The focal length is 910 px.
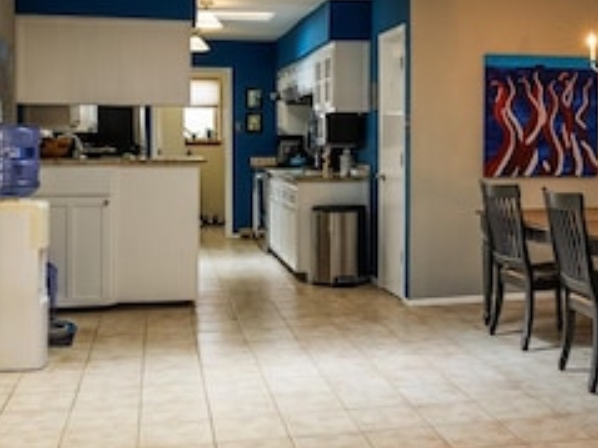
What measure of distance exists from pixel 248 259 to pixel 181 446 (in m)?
5.37

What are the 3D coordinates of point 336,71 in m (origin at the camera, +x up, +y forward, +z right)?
(1.31, 7.69, 0.33)

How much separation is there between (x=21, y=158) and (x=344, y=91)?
11.0 ft

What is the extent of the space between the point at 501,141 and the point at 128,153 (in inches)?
113

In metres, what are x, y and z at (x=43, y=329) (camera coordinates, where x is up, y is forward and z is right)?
(-0.54, 4.99, -1.33)

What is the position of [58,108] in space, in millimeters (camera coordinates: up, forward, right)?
(879, 6960, -1791)

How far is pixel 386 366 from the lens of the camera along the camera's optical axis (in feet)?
15.9

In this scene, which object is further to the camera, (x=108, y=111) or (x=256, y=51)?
(x=256, y=51)

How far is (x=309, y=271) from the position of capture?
7.49m

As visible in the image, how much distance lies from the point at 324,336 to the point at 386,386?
46.2 inches

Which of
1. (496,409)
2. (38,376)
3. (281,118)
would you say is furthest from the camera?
(281,118)

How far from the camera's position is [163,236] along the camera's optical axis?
6.40 metres

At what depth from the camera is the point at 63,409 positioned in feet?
13.9

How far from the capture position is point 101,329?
5879mm

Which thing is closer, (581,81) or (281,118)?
(581,81)

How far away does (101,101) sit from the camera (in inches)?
260

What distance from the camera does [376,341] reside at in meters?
5.44

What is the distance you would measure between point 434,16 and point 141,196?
2423mm

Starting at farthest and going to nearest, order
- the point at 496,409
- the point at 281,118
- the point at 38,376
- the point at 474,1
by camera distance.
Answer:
1. the point at 281,118
2. the point at 474,1
3. the point at 38,376
4. the point at 496,409

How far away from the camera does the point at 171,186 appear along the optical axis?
20.9ft

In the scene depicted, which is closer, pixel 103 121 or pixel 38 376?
pixel 38 376

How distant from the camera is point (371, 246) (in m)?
7.57

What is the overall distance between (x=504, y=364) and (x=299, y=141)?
5.69 m
